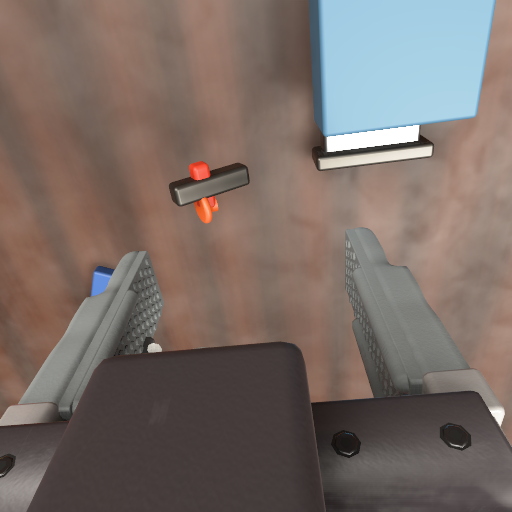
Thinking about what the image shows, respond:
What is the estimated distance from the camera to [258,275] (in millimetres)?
260

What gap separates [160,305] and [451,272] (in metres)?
0.199

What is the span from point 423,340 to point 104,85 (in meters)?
0.193

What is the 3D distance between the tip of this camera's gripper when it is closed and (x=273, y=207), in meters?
0.084

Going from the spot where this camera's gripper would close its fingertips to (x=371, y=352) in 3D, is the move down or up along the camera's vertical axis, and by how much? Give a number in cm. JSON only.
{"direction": "down", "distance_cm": 2.5}

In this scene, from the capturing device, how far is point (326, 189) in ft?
0.745

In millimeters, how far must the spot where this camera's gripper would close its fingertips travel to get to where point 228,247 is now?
92

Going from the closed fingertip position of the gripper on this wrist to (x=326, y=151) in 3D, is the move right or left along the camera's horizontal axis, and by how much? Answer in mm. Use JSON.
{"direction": "right", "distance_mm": 40}

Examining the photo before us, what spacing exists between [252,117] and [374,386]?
152 mm

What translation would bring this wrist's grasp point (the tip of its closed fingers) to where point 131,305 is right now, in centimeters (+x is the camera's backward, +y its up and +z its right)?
(3.3, -1.1, -3.8)

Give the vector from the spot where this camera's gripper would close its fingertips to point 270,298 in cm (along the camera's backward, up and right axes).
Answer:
(-11.2, -2.5, 1.3)

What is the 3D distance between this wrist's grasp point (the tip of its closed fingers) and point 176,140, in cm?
9.8

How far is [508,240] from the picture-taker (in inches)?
9.66

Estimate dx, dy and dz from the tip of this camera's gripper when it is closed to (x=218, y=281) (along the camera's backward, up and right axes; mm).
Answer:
(-104, -12, -23)

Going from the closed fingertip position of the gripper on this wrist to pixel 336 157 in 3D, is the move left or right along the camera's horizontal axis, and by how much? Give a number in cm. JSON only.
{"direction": "right", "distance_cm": 4.4}

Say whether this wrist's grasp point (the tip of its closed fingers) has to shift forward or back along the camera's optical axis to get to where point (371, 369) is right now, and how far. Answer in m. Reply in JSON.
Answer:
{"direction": "back", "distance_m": 0.041}

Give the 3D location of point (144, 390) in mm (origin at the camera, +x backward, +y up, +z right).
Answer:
(-51, -18, -15)

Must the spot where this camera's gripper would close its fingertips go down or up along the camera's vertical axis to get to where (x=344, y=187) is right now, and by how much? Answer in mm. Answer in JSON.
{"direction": "up", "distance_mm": 46}

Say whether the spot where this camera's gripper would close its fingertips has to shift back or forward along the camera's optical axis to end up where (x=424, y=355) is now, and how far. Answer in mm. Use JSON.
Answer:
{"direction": "back", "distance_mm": 69}

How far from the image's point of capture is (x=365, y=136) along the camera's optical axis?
196 mm
